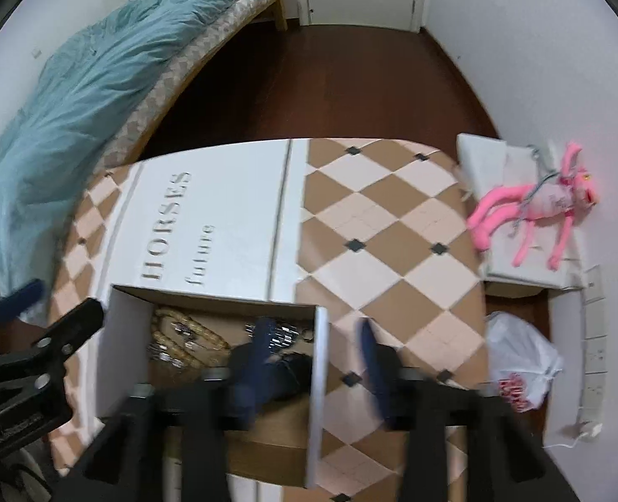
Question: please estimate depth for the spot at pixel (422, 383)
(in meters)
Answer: 0.071 meters.

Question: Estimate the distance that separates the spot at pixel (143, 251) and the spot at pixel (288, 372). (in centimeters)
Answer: roughly 22.0 centimeters

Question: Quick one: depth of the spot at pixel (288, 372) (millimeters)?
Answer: 158 millimeters from the camera.

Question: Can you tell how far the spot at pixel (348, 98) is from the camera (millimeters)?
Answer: 1002 millimeters from the camera.

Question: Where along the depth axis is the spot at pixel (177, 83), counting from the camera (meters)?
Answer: Approximately 0.502 meters.

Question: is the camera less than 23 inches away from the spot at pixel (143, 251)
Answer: yes

